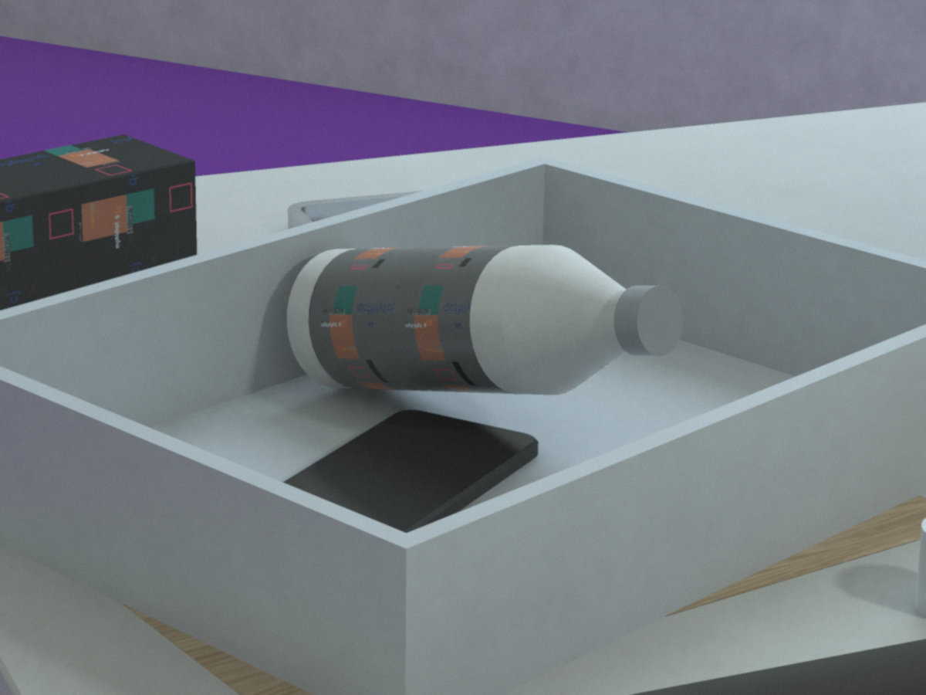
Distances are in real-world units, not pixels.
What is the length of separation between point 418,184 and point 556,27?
2.92 meters

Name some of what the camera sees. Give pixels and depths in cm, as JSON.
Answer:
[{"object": "bottle", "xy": [470, 319], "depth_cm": 118.7}]

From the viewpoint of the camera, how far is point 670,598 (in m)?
1.07

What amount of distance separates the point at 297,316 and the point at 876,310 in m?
0.27

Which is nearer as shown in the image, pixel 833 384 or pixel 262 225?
pixel 833 384

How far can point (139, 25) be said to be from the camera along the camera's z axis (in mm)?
4916

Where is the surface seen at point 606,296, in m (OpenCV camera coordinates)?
(0.061, -0.022, 1.163)

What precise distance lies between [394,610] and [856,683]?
16.8cm

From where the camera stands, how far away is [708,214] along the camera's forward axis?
1.33 metres

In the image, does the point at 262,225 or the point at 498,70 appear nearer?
the point at 262,225

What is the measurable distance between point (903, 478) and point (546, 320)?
0.17 m

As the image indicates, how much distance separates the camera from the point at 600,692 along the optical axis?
101.2 cm

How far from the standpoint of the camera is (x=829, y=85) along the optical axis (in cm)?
430.3

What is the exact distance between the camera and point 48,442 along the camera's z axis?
1.09m

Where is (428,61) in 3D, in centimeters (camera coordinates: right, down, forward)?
(-5.9, -48.8, 464.5)

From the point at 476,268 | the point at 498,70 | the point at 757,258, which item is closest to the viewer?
the point at 476,268

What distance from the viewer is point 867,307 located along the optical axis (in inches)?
50.34

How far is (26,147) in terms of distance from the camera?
4.37 m
